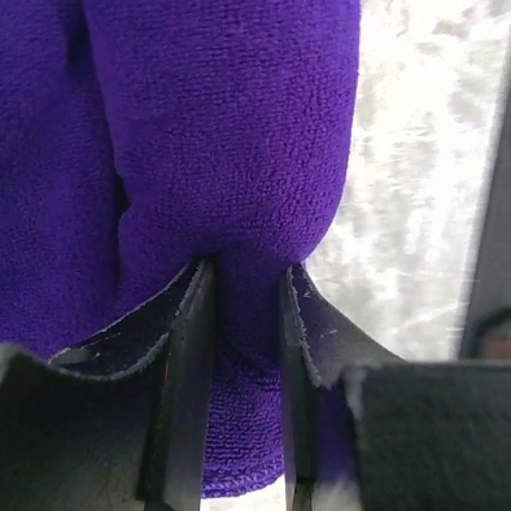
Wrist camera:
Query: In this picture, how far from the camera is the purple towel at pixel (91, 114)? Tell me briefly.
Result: Estimated at 0.133 m.
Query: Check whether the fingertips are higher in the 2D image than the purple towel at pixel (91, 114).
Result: No.
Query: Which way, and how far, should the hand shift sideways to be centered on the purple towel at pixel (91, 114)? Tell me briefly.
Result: Approximately 0.041 m left.
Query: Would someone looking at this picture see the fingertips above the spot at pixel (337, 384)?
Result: Yes.
